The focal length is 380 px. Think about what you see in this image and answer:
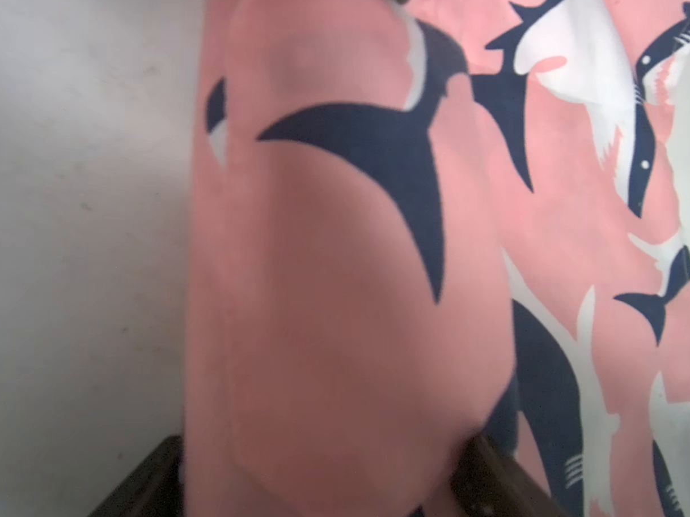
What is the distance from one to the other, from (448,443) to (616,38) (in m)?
0.21

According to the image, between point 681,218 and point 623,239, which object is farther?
point 681,218

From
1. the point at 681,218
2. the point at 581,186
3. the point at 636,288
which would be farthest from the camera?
the point at 681,218

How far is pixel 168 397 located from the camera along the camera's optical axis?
93mm

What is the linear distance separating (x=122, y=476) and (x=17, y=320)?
0.133 ft

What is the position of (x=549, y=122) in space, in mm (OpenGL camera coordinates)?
(88, 55, -168)

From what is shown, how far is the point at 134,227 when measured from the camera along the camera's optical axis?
0.09m

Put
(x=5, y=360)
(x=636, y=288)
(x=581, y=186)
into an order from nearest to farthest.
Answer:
(x=5, y=360), (x=581, y=186), (x=636, y=288)

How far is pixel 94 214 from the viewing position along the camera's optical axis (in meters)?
0.08

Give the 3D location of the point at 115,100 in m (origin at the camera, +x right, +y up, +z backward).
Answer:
(-0.054, 0.035, -0.085)

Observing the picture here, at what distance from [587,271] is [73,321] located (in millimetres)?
198

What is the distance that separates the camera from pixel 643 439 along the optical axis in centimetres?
20.7

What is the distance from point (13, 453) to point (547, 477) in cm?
17.9

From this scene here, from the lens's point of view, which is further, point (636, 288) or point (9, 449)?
point (636, 288)

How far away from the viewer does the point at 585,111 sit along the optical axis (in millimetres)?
181

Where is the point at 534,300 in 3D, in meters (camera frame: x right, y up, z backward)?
(0.077, -0.016, -0.162)

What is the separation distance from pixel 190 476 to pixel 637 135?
245mm

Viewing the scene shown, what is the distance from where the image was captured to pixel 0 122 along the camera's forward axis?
7.4 cm

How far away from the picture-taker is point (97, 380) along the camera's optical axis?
0.279ft

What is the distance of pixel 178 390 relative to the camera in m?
0.09

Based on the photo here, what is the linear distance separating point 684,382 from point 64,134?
310 mm

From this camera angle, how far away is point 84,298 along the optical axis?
8.3 cm

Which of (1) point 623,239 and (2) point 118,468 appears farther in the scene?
(1) point 623,239
